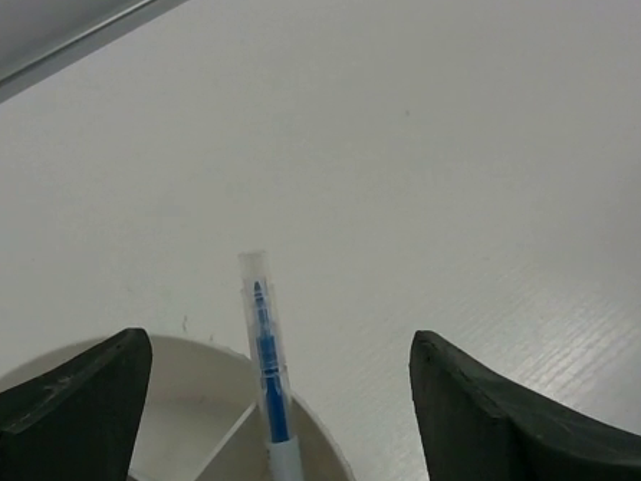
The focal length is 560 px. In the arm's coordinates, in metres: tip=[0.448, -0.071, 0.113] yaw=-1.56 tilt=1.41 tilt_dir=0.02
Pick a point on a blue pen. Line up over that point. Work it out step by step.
Blue pen: pixel (273, 411)
Spot straight below the gripper: (279, 352)
Error right in the picture ≈ -0.002 m
Error up in the picture ≈ -0.014 m
Picture right, in the arm's axes = (cos(yaw), sin(yaw)) = (cos(-1.56), sin(-1.56)) = (0.011, -1.000)
Picture up, in the arm's axes = (-sin(yaw), cos(yaw)) = (1.000, 0.011)
Move = error right × picture right + error up × picture up = -0.002 × (0.011, -1.000) + (-0.014) × (1.000, 0.011) = (-0.014, 0.002) m
Target = tip + move = (0.448, -0.071) + (-0.014, 0.002) = (0.434, -0.069) m
Length of the move = √((-0.014)² + 0.002²) = 0.014 m
Lined up to begin with (within 0.02 m)? 0.014 < 0.02, so yes
